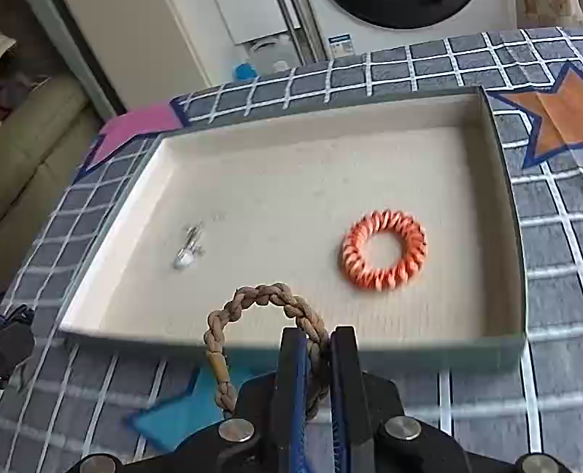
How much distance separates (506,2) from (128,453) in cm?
135.5

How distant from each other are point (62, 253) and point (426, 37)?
45.93 inches

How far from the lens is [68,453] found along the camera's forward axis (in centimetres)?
24.7

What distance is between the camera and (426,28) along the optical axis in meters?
1.160

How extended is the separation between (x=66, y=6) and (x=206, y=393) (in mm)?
1095

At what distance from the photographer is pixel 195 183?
0.390 meters

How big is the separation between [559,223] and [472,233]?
5.8cm

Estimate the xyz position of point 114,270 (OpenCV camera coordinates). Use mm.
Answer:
(-141, 27, 338)

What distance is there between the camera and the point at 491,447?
17.9 cm

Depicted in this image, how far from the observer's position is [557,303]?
21.2cm

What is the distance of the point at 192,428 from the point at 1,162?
3.116 ft

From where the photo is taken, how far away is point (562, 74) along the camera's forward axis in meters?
0.335

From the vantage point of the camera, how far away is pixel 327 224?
12.02 inches

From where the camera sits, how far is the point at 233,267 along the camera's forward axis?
0.308 metres

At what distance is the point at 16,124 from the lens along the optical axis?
94.1 cm

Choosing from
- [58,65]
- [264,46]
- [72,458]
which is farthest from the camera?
[264,46]

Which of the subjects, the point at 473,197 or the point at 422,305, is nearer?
the point at 422,305

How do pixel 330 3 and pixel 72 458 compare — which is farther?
pixel 330 3

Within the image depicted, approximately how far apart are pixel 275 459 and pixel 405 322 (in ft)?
0.588

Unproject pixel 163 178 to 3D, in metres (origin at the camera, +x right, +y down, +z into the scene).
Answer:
(-0.120, -0.054, 0.406)

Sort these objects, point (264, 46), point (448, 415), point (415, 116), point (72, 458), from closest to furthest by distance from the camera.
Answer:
point (448, 415) → point (72, 458) → point (415, 116) → point (264, 46)

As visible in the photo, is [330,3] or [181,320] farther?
[330,3]

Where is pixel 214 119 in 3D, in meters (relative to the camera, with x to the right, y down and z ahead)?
(-0.083, -0.125, 0.464)
